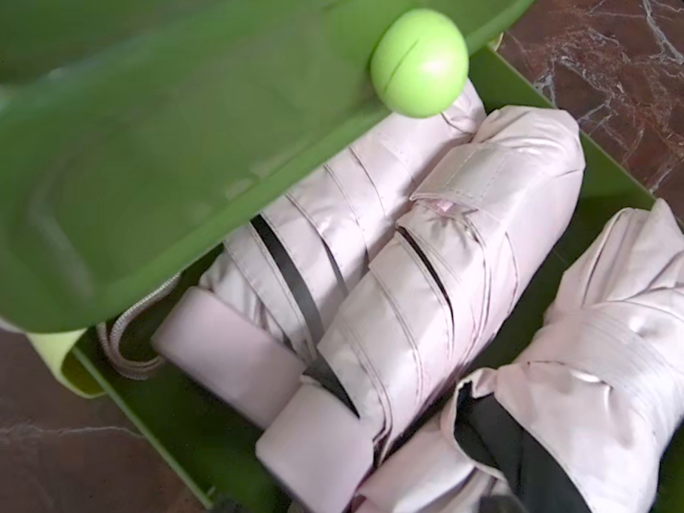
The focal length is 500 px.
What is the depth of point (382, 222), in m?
0.18
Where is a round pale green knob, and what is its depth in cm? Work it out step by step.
Position in the image: (419, 60)
Opposite edges: (383, 102), (457, 28)
Size in the image = √((457 - 383)² + (102 - 28)²) = 105 px
Real size ≈ 2.2 cm
Distance from the camera = focal length × real size / size in the image = 500 × 2.2 / 105 = 10.5 cm
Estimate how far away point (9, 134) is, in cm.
6.1
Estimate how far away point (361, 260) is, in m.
0.17
